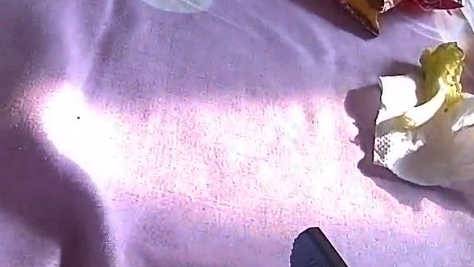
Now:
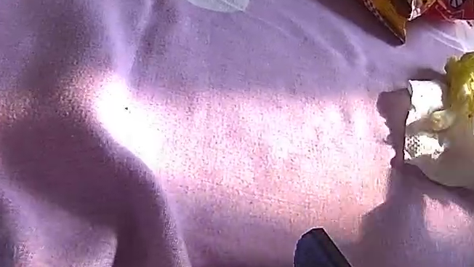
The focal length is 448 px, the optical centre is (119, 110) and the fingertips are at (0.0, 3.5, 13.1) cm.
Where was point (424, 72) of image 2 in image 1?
[398, 66]
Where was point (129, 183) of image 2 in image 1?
[73, 195]
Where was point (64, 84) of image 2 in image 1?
[16, 95]
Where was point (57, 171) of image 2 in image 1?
[8, 183]
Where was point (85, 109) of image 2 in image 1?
[33, 121]
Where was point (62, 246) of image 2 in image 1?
[10, 258]
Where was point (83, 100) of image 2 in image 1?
[32, 112]
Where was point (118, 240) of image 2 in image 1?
[63, 251]
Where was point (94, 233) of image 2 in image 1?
[40, 245]
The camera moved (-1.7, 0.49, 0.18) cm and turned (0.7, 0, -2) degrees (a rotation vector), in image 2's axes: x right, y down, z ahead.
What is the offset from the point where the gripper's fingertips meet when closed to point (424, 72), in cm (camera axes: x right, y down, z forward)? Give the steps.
Match in image 1: (398, 66)
Lens distortion: too large to triangulate
Depth by eye ~ 20.2 cm
Right of the camera ~ 16.6 cm
Down from the camera ~ -2.1 cm
From the fingertips = (right, down, depth) - fingertips = (16.6, -2.1, 20.2) - (0.0, 3.5, 13.1) = (16.6, -5.6, 7.1) cm
Between the fingers? no
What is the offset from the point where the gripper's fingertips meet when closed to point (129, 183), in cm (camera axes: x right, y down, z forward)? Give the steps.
Match in image 1: (73, 195)
Lens distortion: small
Without the rotation = (73, 195) rotated by (-0.7, 0, 2) degrees = (70, 199)
Shift in x = 70 - 129 = -59 px
Pixels from centre = 70 - 119 = -49 px
Depth = (focal length * move right - pixels from centre * move ahead) / shift = (448 * (-1.7) - (-49) * 0.18) / (-59) = (-761.6 - (-8.82)) / (-59) = -752.78 / (-59) = 12.8 cm
Right of the camera = (x - centre x) * depth / focal length = (129 - 119) * 12.8 / 448 = 0.3 cm
Down from the camera = (y - centre y) * depth / focal length = (183 - 110) * 12.8 / 448 = 2.1 cm
From the fingertips = (right, down, depth) - fingertips = (0.3, 2.1, 12.8) - (0.0, 3.5, 13.1) = (0.3, -1.4, -0.3) cm
Between the fingers? maybe
